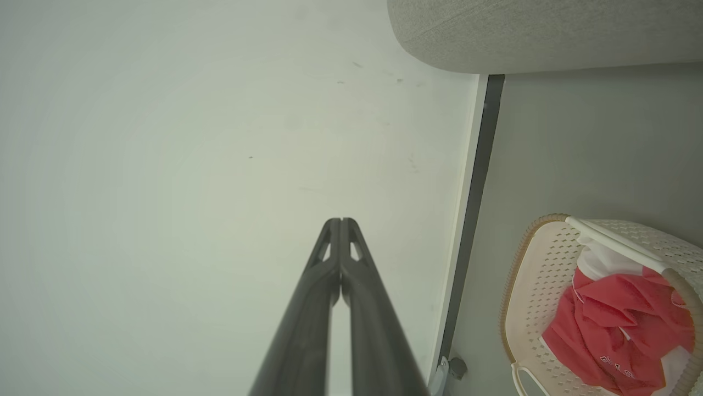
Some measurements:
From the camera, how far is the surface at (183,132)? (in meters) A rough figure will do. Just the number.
0.56

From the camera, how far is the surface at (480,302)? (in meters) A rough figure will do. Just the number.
0.74

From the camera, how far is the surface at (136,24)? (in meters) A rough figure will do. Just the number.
0.47

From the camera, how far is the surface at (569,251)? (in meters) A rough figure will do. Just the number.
0.40

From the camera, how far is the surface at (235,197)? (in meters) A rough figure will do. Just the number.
0.63

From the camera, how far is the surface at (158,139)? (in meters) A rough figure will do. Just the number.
0.56

